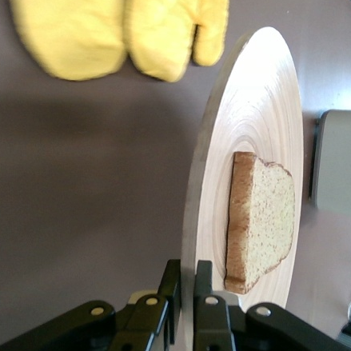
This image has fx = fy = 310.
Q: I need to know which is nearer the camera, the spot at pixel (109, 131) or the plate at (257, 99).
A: the plate at (257, 99)
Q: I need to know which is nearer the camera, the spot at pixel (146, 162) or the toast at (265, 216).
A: the toast at (265, 216)
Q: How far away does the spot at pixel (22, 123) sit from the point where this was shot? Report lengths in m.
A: about 0.250 m
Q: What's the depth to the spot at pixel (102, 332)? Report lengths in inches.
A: about 4.3 in
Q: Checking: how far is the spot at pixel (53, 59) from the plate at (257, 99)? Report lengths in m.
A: about 0.165 m
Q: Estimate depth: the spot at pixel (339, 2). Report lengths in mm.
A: about 686 mm
